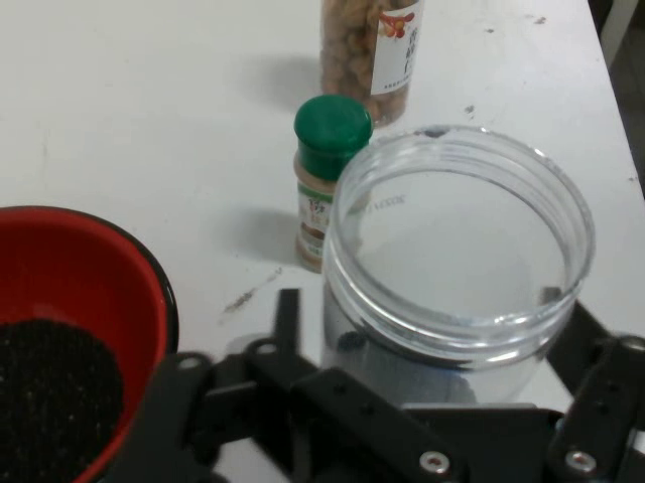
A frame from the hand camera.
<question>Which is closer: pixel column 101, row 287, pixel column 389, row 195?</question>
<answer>Pixel column 389, row 195</answer>
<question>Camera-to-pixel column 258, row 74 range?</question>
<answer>About 45.4cm</answer>
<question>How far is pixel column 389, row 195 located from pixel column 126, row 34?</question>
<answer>About 39.1cm</answer>
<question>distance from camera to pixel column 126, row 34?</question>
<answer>About 47.9cm</answer>
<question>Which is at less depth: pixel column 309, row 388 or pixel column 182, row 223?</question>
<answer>Pixel column 309, row 388</answer>
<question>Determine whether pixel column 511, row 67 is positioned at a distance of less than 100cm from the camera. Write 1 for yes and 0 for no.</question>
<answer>1</answer>
